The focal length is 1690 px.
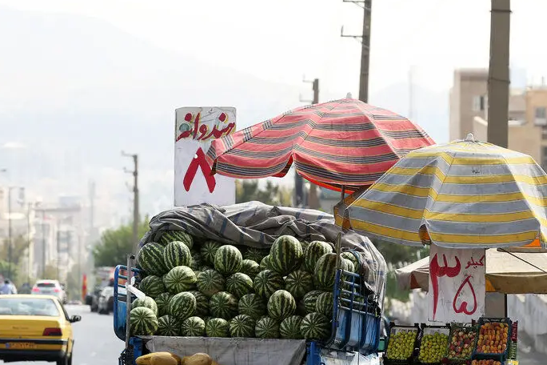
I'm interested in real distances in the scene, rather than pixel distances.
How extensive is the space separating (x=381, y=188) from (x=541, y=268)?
188 inches

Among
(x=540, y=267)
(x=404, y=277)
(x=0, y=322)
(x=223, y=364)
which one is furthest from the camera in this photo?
(x=0, y=322)

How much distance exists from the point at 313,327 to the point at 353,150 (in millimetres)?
2633

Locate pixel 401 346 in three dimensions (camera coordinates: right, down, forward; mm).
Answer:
(1228, 1575, 16226)

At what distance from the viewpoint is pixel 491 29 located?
22.5m

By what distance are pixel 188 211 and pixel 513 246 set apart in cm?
339

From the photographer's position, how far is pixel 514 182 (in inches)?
629

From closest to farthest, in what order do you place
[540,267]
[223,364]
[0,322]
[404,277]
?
[223,364] < [540,267] < [404,277] < [0,322]

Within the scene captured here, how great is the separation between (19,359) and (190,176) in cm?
1306

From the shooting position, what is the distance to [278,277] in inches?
665

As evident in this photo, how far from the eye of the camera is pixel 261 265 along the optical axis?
17.1 m

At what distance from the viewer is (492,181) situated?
16.0 meters

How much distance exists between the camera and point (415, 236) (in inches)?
636

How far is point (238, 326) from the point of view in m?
16.6

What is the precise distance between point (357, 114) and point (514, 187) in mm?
2950

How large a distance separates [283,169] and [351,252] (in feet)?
5.05

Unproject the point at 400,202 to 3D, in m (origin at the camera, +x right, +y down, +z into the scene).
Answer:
(1.22, 0.19, 16.29)

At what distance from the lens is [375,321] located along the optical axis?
17951mm

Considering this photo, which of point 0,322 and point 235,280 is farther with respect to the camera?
point 0,322

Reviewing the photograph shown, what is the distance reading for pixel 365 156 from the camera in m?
18.0

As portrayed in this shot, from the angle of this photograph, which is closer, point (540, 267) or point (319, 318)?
point (319, 318)

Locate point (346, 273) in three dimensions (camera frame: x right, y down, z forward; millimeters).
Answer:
(722, 895, 16644)

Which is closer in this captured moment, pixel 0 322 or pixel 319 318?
pixel 319 318
